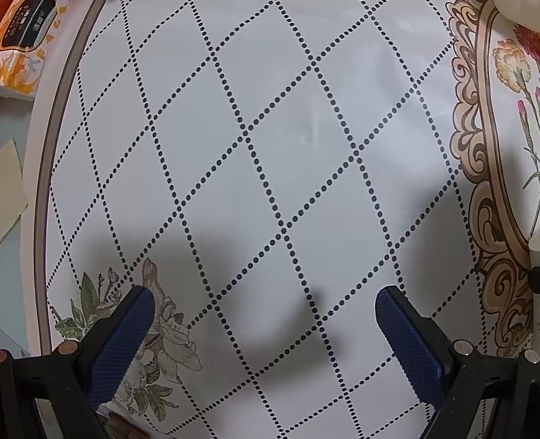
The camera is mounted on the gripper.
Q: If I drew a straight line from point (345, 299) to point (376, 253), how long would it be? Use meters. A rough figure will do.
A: 0.03
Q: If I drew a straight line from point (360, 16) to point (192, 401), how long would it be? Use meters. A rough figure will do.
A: 0.31
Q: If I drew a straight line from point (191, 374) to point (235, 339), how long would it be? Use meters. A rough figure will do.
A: 0.05
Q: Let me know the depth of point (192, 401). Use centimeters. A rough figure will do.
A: 18
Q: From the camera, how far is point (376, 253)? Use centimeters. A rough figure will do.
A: 16
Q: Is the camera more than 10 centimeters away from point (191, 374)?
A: Yes.
